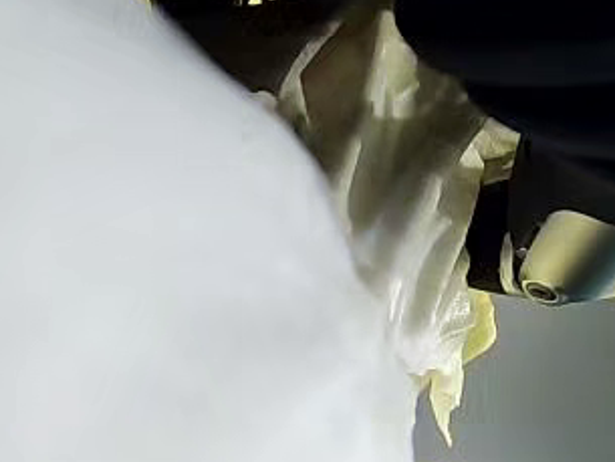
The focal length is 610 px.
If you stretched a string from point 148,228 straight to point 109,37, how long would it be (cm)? Close to 2.0 cm.
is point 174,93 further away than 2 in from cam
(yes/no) yes
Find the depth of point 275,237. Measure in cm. 8.4 cm, roughly.
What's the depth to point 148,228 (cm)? Its depth is about 6.5 cm.
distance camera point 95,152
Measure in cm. 6.2 cm from the camera.
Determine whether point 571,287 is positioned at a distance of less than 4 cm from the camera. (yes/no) no
